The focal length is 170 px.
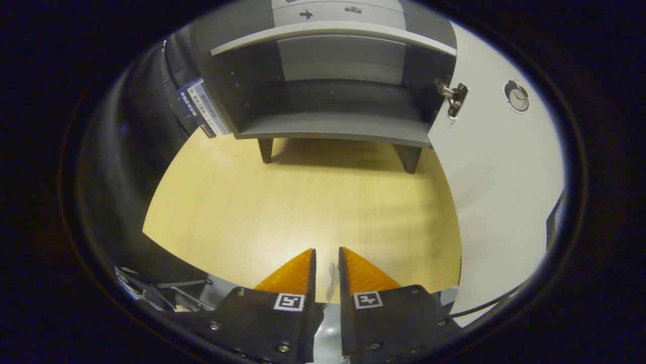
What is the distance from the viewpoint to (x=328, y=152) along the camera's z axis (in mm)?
378

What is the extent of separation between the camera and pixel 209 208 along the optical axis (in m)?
0.306

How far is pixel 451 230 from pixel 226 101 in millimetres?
513

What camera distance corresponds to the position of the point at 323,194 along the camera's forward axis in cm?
32.1

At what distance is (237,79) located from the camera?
0.659ft

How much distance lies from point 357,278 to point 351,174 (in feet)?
0.902

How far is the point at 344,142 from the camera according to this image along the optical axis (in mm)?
396

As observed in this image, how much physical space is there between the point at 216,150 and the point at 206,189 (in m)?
0.155

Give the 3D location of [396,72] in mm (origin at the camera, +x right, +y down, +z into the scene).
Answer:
(201, -385, 327)

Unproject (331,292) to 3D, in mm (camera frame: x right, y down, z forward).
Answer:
(7, 196, 223)

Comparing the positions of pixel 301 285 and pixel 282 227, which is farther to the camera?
pixel 282 227

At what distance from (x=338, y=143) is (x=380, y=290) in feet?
1.221

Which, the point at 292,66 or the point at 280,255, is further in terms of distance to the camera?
the point at 292,66

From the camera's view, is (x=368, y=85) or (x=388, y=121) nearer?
(x=388, y=121)

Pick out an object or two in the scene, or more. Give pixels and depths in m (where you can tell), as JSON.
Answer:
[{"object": "metal hinge", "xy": [453, 96]}, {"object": "light wooden table", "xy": [303, 202], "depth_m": 0.313}, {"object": "grey cabinet", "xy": [333, 129], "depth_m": 0.238}, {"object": "shelf", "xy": [333, 29]}]

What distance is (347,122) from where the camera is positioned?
247 millimetres

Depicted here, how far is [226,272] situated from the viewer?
0.770 ft

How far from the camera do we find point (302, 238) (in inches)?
10.89
